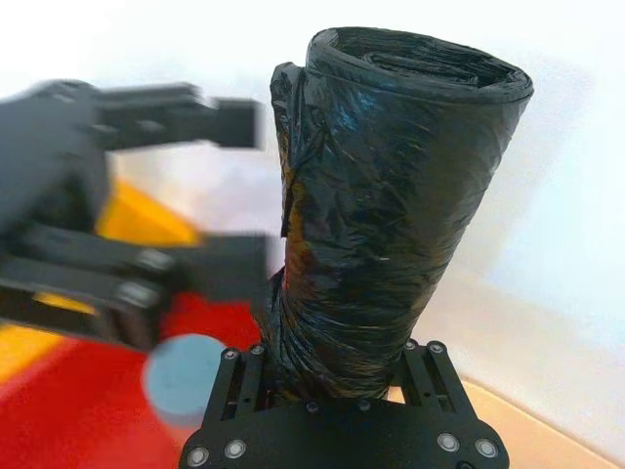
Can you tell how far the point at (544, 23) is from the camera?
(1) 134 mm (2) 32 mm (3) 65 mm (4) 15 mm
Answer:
(1) 134 mm
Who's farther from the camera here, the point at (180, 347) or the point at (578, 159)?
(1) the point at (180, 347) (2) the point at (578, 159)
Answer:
(1) the point at (180, 347)
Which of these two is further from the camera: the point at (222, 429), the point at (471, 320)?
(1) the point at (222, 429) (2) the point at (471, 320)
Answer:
(2) the point at (471, 320)
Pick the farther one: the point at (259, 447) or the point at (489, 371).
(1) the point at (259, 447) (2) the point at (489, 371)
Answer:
(2) the point at (489, 371)
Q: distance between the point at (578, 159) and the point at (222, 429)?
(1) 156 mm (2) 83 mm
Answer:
(1) 156 mm
